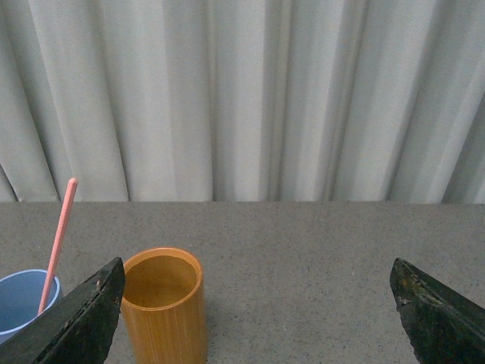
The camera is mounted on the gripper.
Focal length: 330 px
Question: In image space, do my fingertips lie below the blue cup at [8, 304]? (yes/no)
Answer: No.

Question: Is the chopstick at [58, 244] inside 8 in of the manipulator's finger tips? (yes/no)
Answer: no

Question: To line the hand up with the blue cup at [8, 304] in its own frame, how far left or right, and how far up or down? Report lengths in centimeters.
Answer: Move 24.0 cm to the left and 20.5 cm down.

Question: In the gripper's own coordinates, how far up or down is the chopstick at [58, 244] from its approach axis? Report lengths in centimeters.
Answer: Move the gripper 12.8 cm down.

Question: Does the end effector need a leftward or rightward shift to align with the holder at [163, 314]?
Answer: Left, no doubt.

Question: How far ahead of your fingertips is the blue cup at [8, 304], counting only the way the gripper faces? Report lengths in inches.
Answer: About 6.4 in.

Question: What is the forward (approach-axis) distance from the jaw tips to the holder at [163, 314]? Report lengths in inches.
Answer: Something like 4.5 in.

